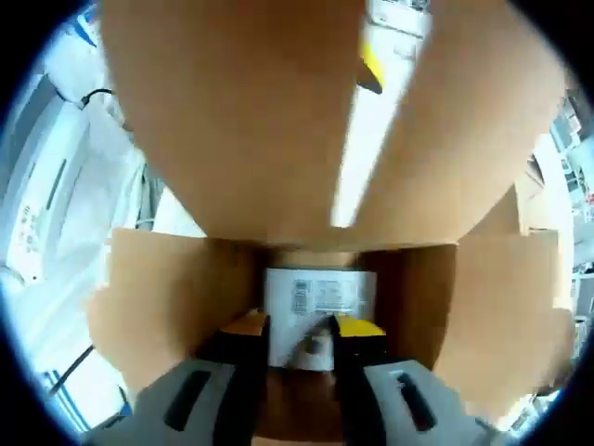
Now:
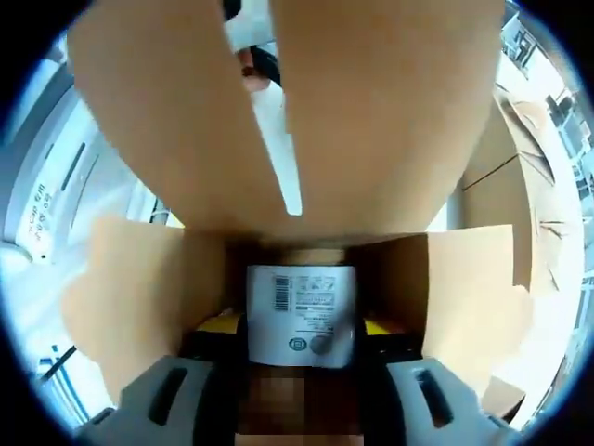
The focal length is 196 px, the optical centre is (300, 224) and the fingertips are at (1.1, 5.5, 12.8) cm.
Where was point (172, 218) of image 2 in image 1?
[160, 227]
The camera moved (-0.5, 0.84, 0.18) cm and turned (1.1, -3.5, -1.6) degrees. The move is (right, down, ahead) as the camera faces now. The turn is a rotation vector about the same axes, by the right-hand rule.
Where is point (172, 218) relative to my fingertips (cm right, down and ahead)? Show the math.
In image 1: (160, 227)
Lens distortion: too large to triangulate
Depth: about 16.2 cm
Right of the camera: about -12.6 cm
Down from the camera: about -0.5 cm
Offset = (right, down, depth) - fingertips = (-12.6, -0.5, 16.2) - (1.1, 5.5, 12.8) = (-13.7, -6.0, 3.4) cm
Between the fingers? no
